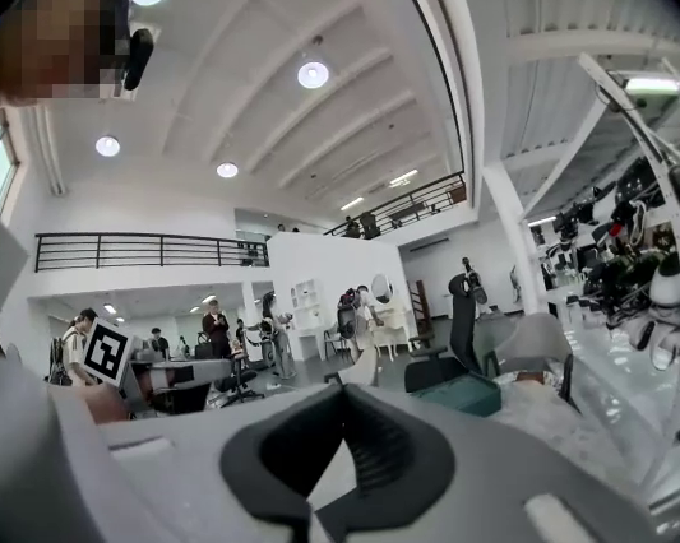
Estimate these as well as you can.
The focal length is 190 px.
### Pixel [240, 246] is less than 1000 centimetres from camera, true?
Yes

